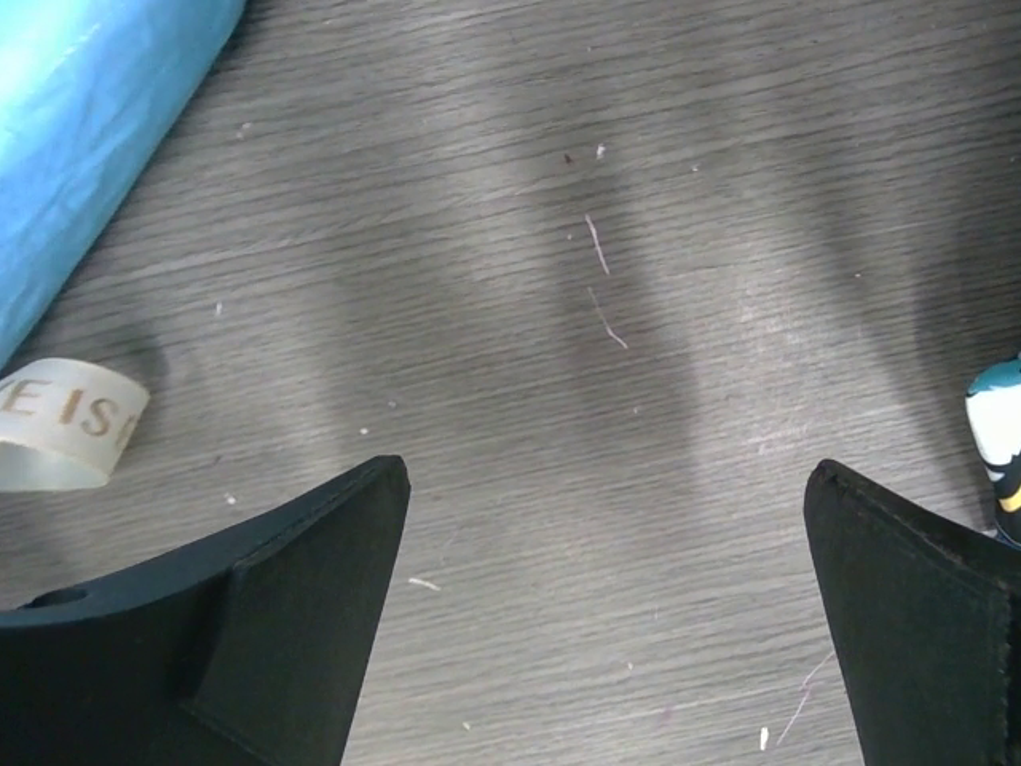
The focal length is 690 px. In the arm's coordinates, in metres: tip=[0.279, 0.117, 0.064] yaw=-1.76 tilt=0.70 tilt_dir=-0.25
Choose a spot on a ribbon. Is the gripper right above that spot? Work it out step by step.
Ribbon: pixel (27, 410)
Where the gripper would land: (594, 421)
Offset right in the image ≈ -0.147 m
Offset up in the image ≈ 0.008 m
Image right, in the arm's axes = (cos(yaw), sin(yaw)) = (cos(-1.76), sin(-1.76)) = (-0.188, -0.982)
Image up, in the arm's axes = (-sin(yaw), cos(yaw)) = (0.982, -0.188)
Move = offset right × image right + offset up × image up = -0.147 × (-0.188, -0.982) + 0.008 × (0.982, -0.188) = (0.035, 0.143) m
Target = tip + move = (0.279, 0.117) + (0.035, 0.143) = (0.314, 0.260) m
Distance to move = √(0.035² + 0.143²) = 0.147 m
Lined up (within 0.02 m)? 0.147 ≥ 0.02, so no
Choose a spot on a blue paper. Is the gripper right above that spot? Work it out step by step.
Blue paper: pixel (74, 72)
Where the gripper would land: (594, 421)
Offset right in the image ≈ -0.115 m
Offset up in the image ≈ 0.087 m
Image right, in the arm's axes = (cos(yaw), sin(yaw)) = (cos(-1.76), sin(-1.76)) = (-0.188, -0.982)
Image up, in the arm's axes = (-sin(yaw), cos(yaw)) = (0.982, -0.188)
Move = offset right × image right + offset up × image up = -0.115 × (-0.188, -0.982) + 0.087 × (0.982, -0.188) = (0.107, 0.097) m
Target = tip + move = (0.279, 0.117) + (0.107, 0.097) = (0.386, 0.214) m
Distance to move = √(0.107² + 0.097²) = 0.144 m
Lined up (within 0.02 m)? 0.144 ≥ 0.02, so no
